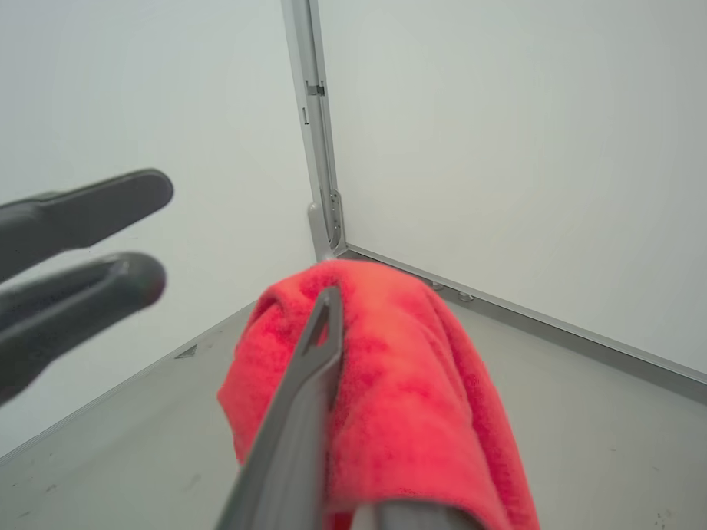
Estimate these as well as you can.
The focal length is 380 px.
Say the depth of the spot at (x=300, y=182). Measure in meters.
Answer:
Approximately 0.883 m
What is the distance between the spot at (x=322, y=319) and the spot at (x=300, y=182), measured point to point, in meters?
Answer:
Approximately 0.819 m
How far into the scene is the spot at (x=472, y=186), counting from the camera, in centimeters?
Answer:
Approximately 76.3 cm
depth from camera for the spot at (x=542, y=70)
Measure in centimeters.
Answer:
Approximately 59.5 cm
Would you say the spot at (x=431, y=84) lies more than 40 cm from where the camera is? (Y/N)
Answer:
Y
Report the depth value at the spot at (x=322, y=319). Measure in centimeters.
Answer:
Approximately 9.9 cm
